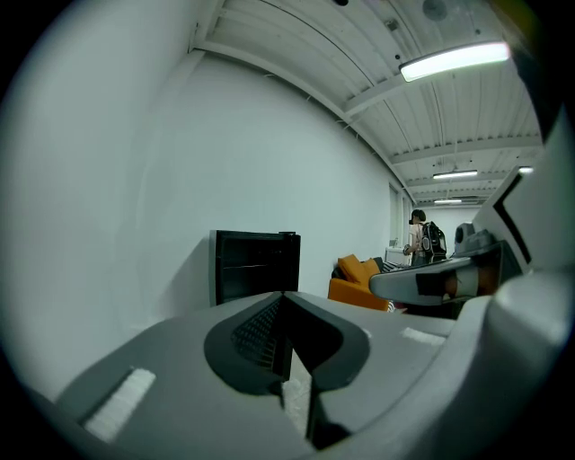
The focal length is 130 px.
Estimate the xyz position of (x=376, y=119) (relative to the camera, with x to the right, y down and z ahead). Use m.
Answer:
(1.543, -1.852, 1.680)

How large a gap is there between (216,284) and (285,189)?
93.4 centimetres

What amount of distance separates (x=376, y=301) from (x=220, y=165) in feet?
5.764

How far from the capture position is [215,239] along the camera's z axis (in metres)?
0.543

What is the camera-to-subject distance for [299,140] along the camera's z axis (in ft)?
4.191

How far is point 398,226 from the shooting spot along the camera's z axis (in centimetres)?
358.4

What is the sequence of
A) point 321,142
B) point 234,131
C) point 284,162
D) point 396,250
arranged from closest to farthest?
point 234,131 < point 284,162 < point 321,142 < point 396,250

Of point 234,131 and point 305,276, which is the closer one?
point 234,131

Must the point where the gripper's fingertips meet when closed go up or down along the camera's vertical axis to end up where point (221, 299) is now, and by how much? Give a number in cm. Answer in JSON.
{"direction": "down", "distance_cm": 24.9}

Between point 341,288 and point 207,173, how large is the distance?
166.0cm

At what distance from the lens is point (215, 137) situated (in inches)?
32.72

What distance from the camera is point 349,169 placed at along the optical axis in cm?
178.6

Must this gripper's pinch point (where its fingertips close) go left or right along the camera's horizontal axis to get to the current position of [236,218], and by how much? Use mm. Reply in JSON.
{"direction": "left", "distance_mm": 367}

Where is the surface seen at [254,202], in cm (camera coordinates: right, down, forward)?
(-24.3, -19.9, 102.0)

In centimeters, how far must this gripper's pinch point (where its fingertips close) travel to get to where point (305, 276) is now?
127.0

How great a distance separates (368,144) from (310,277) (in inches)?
110.79

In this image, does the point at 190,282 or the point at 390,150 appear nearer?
the point at 190,282

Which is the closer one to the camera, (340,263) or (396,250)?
(340,263)

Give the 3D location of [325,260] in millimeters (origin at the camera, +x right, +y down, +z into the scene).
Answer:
(441, 356, 1461)

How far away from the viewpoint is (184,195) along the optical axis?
2.447ft

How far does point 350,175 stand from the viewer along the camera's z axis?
1.807m

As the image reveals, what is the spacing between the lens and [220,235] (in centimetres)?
51.6

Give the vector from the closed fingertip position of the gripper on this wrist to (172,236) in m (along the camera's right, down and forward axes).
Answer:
(-0.724, 0.000, 0.601)

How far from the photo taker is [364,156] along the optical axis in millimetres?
2131

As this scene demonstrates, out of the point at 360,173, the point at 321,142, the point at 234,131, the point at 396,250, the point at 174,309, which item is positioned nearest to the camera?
the point at 174,309

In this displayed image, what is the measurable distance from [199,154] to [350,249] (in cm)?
196.2

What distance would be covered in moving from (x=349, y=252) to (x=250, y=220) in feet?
4.667
